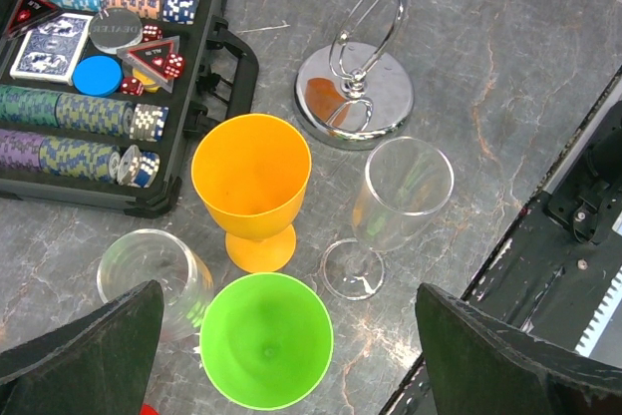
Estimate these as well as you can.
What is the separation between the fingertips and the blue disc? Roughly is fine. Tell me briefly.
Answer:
Looks like 41 centimetres.
